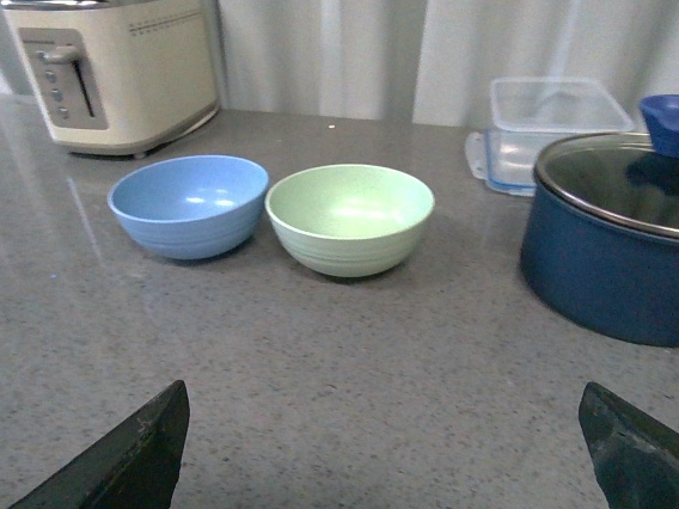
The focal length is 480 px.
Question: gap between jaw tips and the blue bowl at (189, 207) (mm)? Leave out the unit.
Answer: 394

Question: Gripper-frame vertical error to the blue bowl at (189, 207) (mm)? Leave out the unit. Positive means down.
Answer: 90

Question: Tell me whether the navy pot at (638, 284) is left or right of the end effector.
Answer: right

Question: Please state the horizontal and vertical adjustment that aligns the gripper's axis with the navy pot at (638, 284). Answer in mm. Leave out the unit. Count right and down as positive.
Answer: [176, 72]

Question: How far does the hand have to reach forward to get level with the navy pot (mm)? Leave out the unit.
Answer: 174

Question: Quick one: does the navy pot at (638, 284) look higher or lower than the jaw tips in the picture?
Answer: higher

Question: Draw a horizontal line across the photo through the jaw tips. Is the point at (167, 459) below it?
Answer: yes

